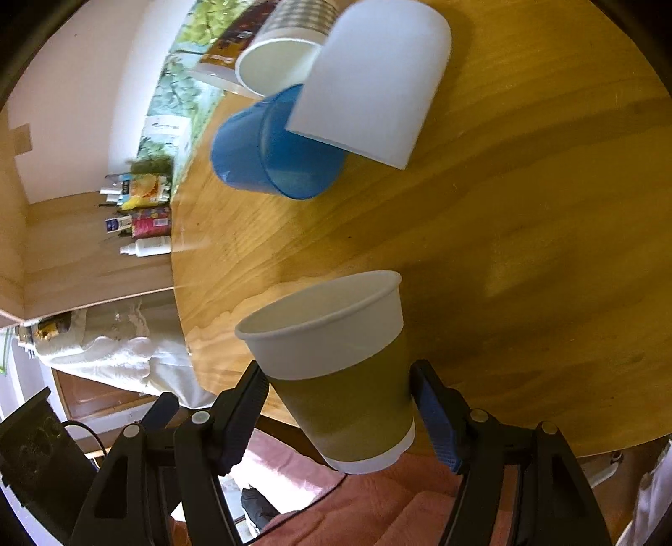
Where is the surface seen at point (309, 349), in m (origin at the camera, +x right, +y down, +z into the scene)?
(-0.010, 0.017, 0.081)

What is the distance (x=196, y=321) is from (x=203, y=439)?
437mm

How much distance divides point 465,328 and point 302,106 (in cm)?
13.2

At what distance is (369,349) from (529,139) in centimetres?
11.7

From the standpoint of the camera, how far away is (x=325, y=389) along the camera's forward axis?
8.6 cm

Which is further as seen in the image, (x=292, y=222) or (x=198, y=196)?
(x=198, y=196)

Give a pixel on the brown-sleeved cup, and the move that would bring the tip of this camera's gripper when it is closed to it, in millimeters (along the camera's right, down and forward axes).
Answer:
(340, 370), offset (-1, -12, -45)

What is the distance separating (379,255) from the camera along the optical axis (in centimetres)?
14.7

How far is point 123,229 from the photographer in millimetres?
416

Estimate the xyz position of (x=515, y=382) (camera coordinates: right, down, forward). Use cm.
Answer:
(8.8, 4.3, 10.2)

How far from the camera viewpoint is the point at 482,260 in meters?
0.107

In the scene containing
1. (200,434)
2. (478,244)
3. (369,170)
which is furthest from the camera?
(369,170)

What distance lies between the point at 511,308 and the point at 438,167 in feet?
0.254

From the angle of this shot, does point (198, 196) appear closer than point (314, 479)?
Yes

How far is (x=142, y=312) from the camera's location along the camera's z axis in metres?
0.527

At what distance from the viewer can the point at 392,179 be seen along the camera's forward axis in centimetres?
13.1

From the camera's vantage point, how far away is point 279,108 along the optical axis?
0.343ft

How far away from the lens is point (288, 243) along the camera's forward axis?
0.201 metres
